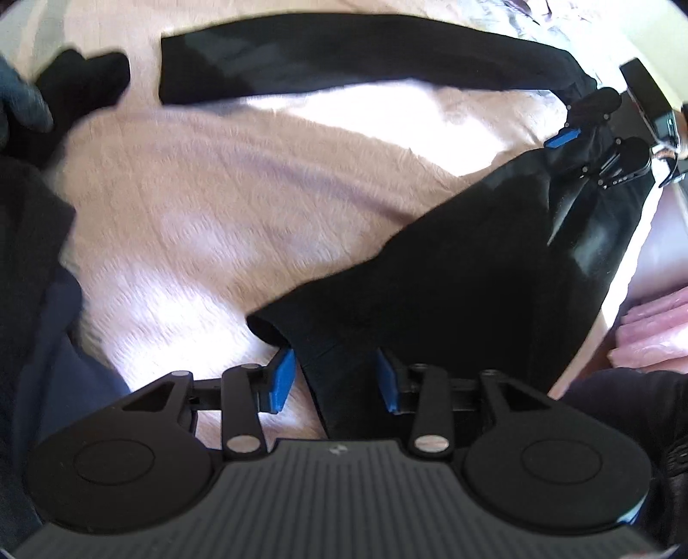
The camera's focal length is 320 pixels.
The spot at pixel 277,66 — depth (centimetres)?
28.6 centimetres.
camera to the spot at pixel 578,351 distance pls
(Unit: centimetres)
Estimated at 24.5 centimetres.
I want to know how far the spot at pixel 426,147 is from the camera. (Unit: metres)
Roughly 0.280 metres from the viewpoint.
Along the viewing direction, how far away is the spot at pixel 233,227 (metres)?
The camera is 0.213 metres from the spot at pixel 233,227.
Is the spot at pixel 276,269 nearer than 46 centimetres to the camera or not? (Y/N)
Y
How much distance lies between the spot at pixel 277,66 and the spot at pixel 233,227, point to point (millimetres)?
About 205 millimetres apart.
